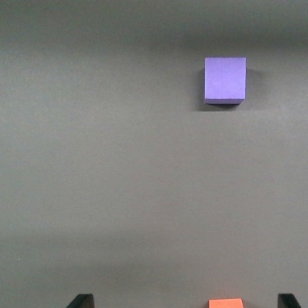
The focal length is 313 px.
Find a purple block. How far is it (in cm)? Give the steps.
Pixel: (225, 79)
Edge pixels: (204, 81), (245, 81)
Size in the image = 245 - 204 = 41 px
True size: about 6.2 cm
Distance = focal length * true size / size in the image = 313 * 6.2 / 41 = 47.3 cm
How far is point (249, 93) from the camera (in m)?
0.524
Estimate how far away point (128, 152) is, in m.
0.541
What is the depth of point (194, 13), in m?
0.505
